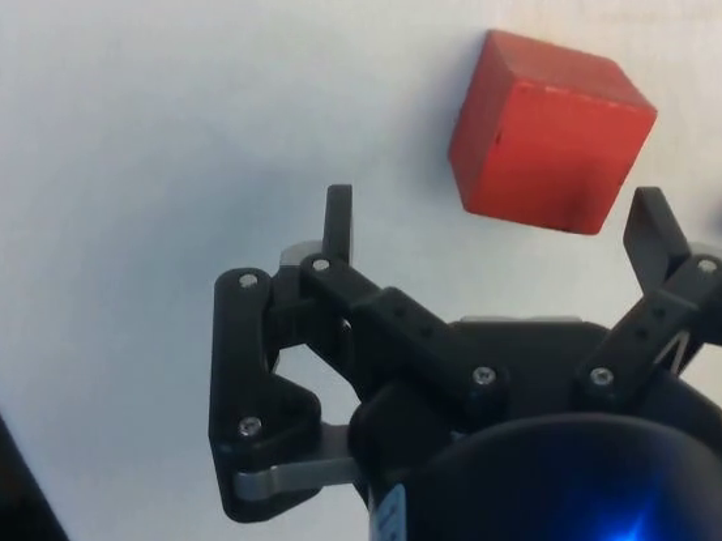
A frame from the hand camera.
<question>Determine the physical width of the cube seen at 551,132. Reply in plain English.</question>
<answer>The cube seen at 551,132 has a width of 0.069 m.</answer>
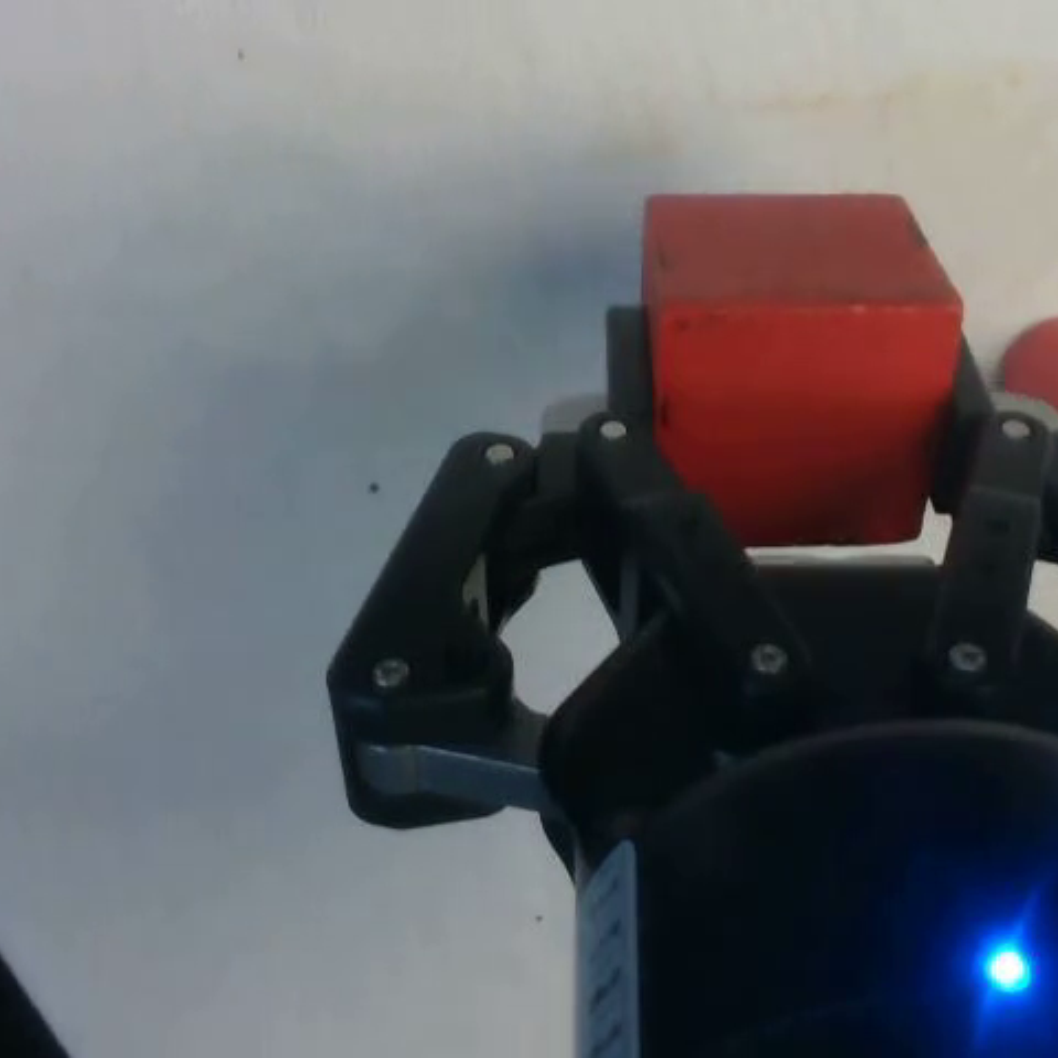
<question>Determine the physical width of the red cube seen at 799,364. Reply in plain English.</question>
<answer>The red cube seen at 799,364 has a width of 0.050 m.</answer>
